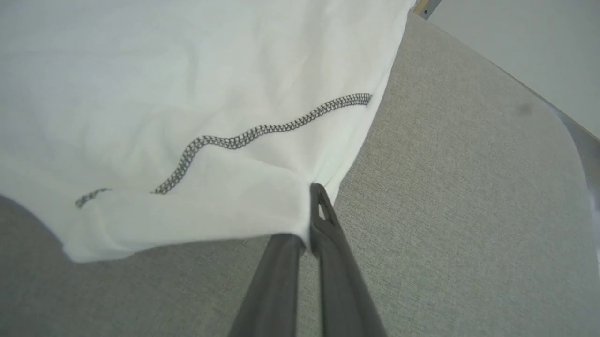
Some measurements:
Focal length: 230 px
**Question:** Is point <207, 255> in excess of 8 inches from the lens?
**Answer:** no

**Question:** Which is nearest the camera out of point <429, 38> and point <195, 136>?
**Answer:** point <195, 136>

**Question:** Let me know the depth of point <342, 205>.
**Answer:** 6.4 inches

**Question:** Next, the distance between point <256, 39> and point <429, 38>.
**Answer:** 8.3 inches

**Question:** What is the distance between the camera and point <457, 150>?
**Answer:** 8.4 inches

